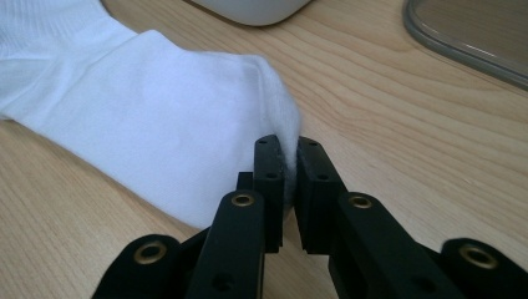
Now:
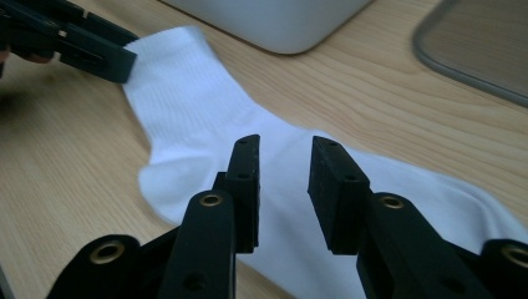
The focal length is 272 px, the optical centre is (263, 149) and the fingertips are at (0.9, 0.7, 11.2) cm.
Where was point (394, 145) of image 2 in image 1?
[380, 137]
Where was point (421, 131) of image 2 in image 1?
[412, 120]
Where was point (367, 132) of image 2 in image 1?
[349, 122]
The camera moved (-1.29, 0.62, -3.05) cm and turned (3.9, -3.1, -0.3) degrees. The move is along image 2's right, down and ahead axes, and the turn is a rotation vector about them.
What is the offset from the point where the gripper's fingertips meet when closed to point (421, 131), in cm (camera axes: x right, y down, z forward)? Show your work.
Match in image 1: (412, 120)
Lens distortion: small
Without the rotation = (412, 120) rotated by (-3.9, 3.1, 0.3) degrees = (431, 139)
Disparity in x = 431 - 421 = 10 px
Pixels from centre = 431 - 263 = 168 px
Depth = (focal length * move right - pixels from centre * move ahead) / disparity = (272 * (-1.29) - 168 * (-3.05)) / 10 = (-350.88 - (-512.4)) / 10 = 161.52 / 10 = 16.2 cm
Right of the camera = (x - centre x) * depth / focal length = (421 - 263) * 16.2 / 272 = 9.4 cm
Down from the camera = (y - centre y) * depth / focal length = (131 - 149) * 16.2 / 272 = -1.1 cm
Offset = (right, down, depth) - fingertips = (9.4, -1.1, 16.2) - (0.9, 0.7, 11.2) = (8.5, -1.8, 5.0) cm
Between the fingers? no
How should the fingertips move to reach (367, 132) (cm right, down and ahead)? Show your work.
Match in image 1: (349, 122)
Lens distortion: small
Without the rotation = (349, 122) rotated by (-3.9, 3.1, 0.3) degrees = (365, 141)
Disparity in y = 141 - 132 = 9 px, too small to triangulate
Depth by eye: about 16.9 cm
Right of the camera = (x - centre x) * depth / focal length = (367 - 263) * 16.9 / 272 = 6.5 cm
Down from the camera = (y - centre y) * depth / focal length = (132 - 149) * 16.9 / 272 = -1.1 cm
Offset = (right, down, depth) - fingertips = (6.5, -1.1, 16.9) - (0.9, 0.7, 11.2) = (5.6, -1.8, 5.7) cm
Between the fingers? no
